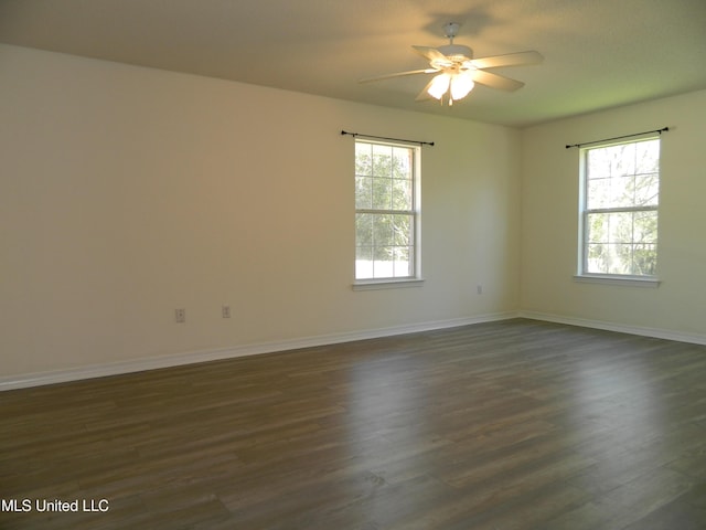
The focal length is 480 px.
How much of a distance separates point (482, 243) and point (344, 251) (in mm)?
2139

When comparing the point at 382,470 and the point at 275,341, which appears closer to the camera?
the point at 382,470

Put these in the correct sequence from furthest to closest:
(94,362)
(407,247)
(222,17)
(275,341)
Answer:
(407,247), (275,341), (94,362), (222,17)

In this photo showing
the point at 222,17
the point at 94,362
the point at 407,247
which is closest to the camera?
the point at 222,17

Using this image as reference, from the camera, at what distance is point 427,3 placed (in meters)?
2.93

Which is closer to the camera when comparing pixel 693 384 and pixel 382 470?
pixel 382 470

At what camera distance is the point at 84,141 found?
379 centimetres

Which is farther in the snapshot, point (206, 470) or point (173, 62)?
point (173, 62)

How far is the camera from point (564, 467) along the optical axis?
7.41 feet

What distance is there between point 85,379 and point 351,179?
3.08 m

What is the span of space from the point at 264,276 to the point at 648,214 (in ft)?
13.9

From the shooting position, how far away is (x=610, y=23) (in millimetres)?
3225

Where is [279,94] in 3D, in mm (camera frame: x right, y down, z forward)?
(-713, -1657, 4633)

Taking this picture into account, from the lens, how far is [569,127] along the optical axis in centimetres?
596

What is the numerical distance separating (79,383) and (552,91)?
16.4ft

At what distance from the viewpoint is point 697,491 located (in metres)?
2.03

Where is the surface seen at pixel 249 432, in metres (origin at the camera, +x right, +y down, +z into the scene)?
(-0.59, 0.95, 2.71)

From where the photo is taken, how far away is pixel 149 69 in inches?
158

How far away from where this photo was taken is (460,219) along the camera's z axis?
601 centimetres

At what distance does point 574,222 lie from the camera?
5973 mm

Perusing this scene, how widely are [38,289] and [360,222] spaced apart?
9.97 ft

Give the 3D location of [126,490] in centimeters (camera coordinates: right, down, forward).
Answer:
(-99, 98, 208)

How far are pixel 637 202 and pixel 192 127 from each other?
4.79m
